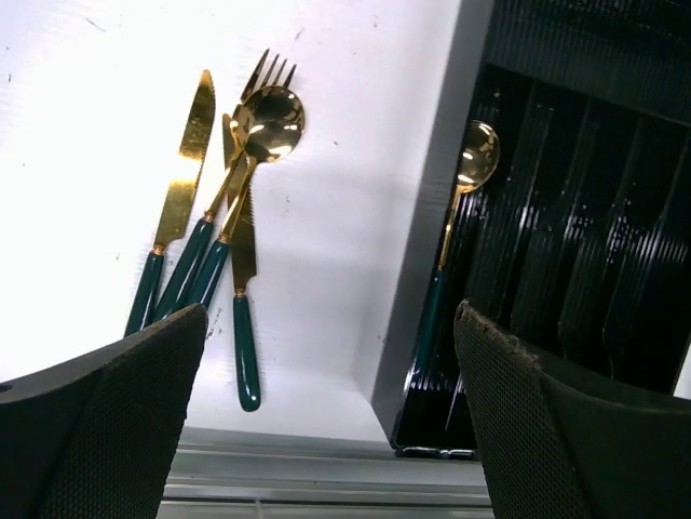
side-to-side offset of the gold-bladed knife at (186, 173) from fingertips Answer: 9.4 cm left
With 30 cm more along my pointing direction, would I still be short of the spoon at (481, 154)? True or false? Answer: false
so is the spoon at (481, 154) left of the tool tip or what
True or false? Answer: false
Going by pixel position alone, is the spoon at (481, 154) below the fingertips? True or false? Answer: false
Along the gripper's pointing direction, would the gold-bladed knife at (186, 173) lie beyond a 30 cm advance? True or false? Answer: false
